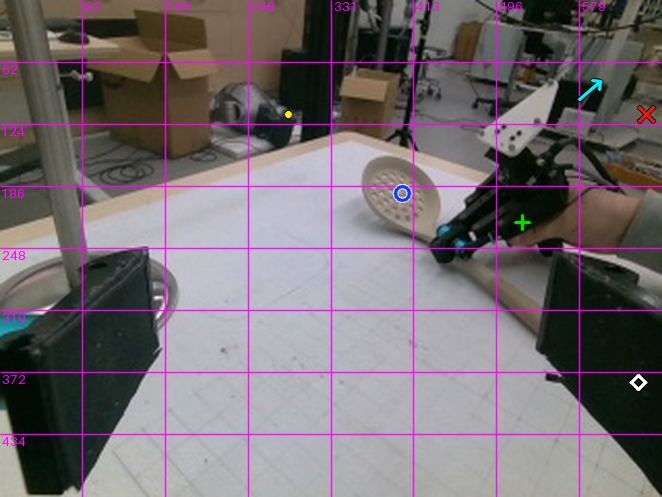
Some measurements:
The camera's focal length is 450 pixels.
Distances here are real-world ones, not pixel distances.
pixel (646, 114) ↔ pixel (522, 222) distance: 4046 mm
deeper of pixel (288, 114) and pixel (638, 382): pixel (288, 114)
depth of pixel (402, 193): 530 mm
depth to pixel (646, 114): 3622 mm
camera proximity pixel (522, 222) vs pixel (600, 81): pixel (522, 222)
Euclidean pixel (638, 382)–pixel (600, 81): 3848 mm
